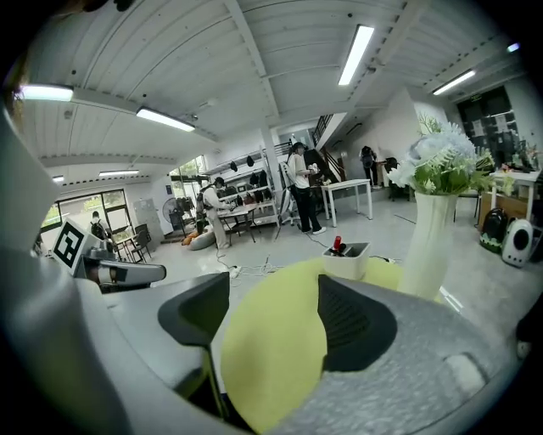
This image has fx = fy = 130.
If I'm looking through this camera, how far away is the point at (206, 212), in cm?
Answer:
About 245.6cm from the camera.
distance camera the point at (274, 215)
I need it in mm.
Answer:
Looks like 3511mm.
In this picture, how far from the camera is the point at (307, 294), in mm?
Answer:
Depth: 304mm.
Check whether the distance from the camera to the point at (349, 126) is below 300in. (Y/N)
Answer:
Y
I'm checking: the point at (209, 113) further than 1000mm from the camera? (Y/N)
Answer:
Y
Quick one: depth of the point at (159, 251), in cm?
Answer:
It's about 329.3cm away.
